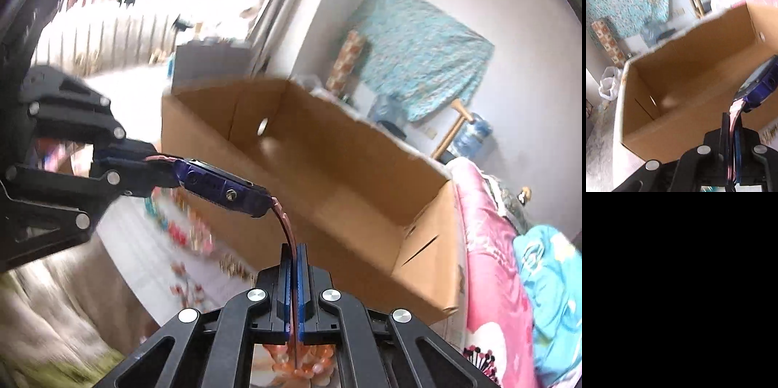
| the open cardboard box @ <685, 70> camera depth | 369 mm |
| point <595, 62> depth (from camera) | 1764 mm |
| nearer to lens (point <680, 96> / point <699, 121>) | Point <699, 121> |
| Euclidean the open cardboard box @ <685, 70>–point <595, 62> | 1795 mm |
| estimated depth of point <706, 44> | 347 mm |
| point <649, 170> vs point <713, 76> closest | Point <649, 170> |
